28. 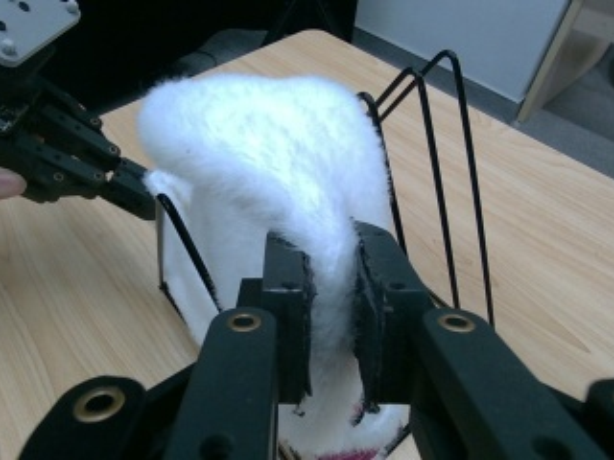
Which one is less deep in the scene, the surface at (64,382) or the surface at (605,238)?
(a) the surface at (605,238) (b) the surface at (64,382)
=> b
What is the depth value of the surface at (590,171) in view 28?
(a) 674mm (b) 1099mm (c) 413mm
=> c
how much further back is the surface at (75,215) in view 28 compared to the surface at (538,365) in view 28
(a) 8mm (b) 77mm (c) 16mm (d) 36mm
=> b
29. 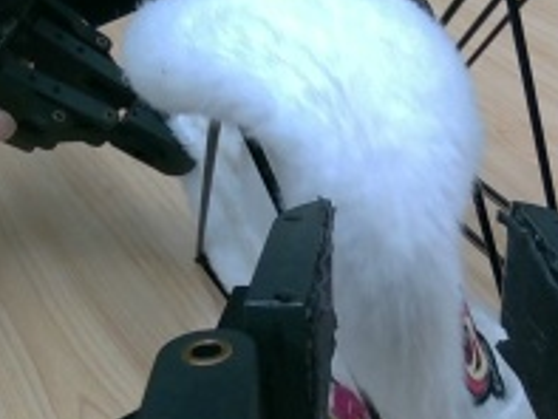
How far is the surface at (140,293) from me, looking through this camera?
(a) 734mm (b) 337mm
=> b
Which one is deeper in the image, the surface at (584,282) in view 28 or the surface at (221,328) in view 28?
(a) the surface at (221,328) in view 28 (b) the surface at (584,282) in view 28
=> b
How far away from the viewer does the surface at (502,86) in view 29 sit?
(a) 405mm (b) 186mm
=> a
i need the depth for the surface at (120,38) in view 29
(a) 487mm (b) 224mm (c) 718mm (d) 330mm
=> a
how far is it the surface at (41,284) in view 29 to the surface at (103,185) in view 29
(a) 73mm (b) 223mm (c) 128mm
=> a
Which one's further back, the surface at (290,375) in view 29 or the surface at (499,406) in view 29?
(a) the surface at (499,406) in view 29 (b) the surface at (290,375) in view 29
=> a
